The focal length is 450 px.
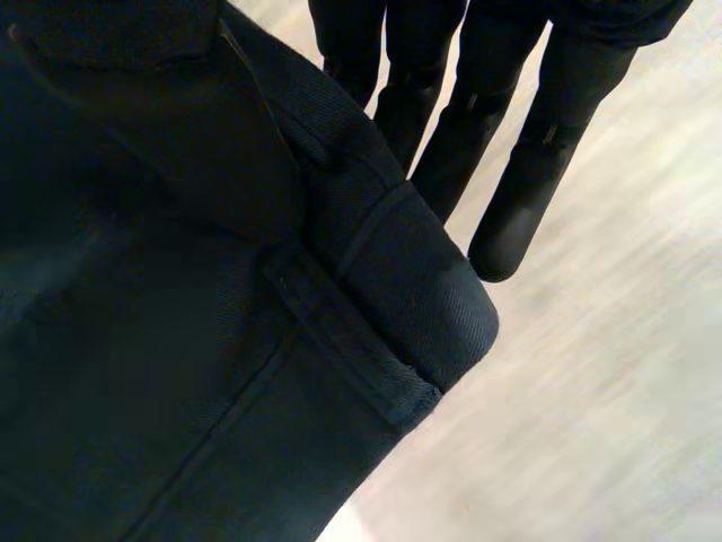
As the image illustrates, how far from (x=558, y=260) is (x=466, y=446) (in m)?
0.259

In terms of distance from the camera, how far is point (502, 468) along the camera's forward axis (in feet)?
1.750

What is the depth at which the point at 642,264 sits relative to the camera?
0.521 meters

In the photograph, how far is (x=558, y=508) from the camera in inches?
19.92

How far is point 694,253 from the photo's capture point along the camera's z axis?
0.505 m

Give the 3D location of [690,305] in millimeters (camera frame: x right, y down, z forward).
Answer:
(377, 43, 498)

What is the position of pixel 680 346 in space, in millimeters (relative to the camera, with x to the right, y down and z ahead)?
(363, 88, 494)

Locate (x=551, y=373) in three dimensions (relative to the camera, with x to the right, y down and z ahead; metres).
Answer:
(0.234, 0.128, 0.534)

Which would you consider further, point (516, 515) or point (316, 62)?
point (316, 62)

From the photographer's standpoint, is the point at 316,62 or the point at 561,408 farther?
the point at 316,62

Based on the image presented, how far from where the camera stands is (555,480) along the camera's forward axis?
1.680ft

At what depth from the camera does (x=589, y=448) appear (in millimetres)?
506

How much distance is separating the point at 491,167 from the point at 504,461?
14.83 inches

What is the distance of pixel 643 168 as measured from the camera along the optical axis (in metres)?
0.540

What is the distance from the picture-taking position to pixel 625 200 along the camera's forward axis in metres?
0.540

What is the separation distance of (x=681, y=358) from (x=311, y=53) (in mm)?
683

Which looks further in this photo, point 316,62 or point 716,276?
point 316,62

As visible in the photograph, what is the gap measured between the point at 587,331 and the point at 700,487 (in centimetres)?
18.9

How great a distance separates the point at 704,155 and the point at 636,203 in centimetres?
9.2

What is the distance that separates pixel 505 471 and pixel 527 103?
478 mm

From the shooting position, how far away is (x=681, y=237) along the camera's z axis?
0.512m
